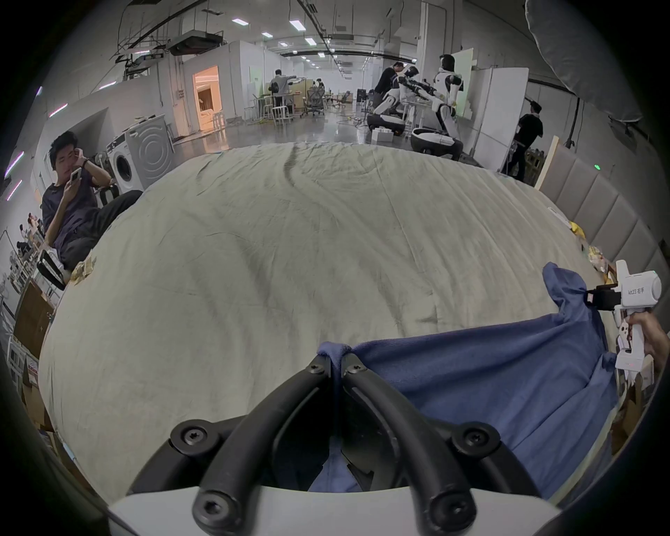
What's the range from the camera to the surface at (225,261)?
Approx. 26.3 cm
From this vantage point, how far off is the surface at (454,293)?
Approx. 23.8 cm
For this image, determine the depth of the surface at (473,270).
Approx. 26.8 cm
Which one is closer to the lens, the surface at (180,201) or the surface at (360,276), in this image?
The surface at (360,276)
Which lies at a shorter distance from the camera: the surface at (187,291) or the surface at (272,167)?
The surface at (187,291)
What is the true 3D distance from the surface at (225,261) to the surface at (187,291)?
Approx. 7.1 cm
